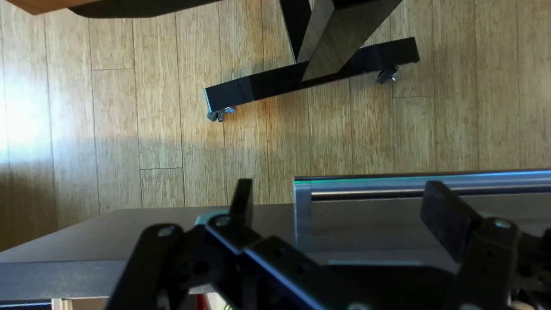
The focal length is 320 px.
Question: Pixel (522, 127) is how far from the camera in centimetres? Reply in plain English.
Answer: The depth of pixel (522, 127) is 96 cm.

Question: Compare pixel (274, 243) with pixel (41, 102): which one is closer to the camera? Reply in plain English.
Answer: Checking pixel (274, 243) against pixel (41, 102), the one with less depth is pixel (274, 243).

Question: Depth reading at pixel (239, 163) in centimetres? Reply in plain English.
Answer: In this image, the depth of pixel (239, 163) is roughly 96 cm.

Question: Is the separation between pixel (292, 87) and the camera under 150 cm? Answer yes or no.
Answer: yes

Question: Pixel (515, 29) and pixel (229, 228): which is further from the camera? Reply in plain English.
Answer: Between pixel (515, 29) and pixel (229, 228), the one lying at greater depth is pixel (515, 29).

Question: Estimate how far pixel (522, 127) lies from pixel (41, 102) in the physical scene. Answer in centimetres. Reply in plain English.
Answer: The vector from pixel (41, 102) to pixel (522, 127) has a length of 153 cm.

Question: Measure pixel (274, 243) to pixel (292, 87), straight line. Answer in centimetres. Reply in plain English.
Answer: The distance separating pixel (274, 243) and pixel (292, 87) is roughly 84 cm.

